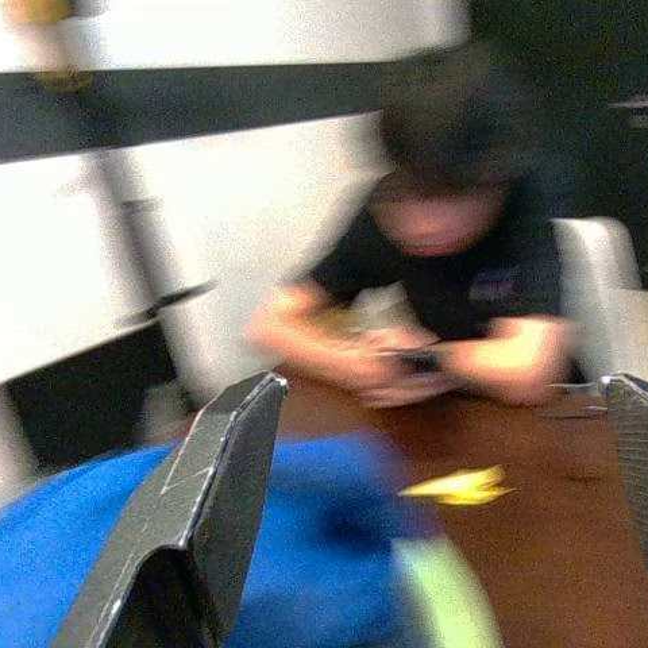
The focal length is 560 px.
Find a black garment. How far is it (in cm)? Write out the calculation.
Pixel: (508, 276)
Endpoints: (326, 290), (556, 247)
Apparent size = sqrt((556 - 326)^2 + (290 - 247)^2) = 234 px
True size ≈ 36.0 cm
Distance = focal length * true size / apparent size = 560 * 36.0 / 234 = 86.2 cm
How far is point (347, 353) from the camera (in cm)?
78.4
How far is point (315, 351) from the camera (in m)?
0.81
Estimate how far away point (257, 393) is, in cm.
9.7
